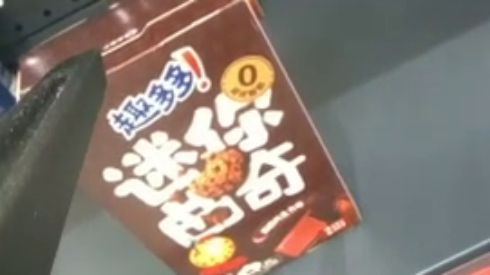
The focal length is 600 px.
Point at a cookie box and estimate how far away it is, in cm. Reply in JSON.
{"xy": [225, 165], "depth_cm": 25.3}
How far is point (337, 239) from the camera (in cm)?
31.4
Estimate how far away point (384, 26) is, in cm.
41.1
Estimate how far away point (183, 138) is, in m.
0.237
